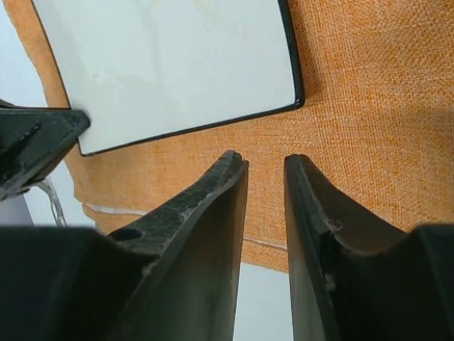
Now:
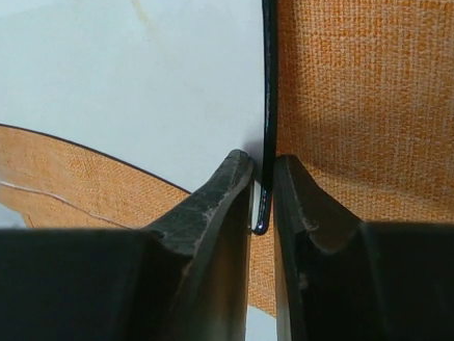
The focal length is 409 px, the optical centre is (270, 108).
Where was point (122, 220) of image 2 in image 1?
hidden
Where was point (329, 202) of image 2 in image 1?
on the gripper
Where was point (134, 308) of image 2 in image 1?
on the gripper
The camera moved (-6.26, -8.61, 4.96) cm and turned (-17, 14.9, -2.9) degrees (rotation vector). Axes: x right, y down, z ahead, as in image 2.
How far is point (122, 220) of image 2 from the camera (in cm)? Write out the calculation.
Same point in image 1: hidden, so can't triangulate
Estimated depth ≈ 25.5 cm
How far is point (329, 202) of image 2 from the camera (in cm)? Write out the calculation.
Same point in image 1: it moves with the camera, so can't triangulate
Estimated depth ≈ 9.3 cm
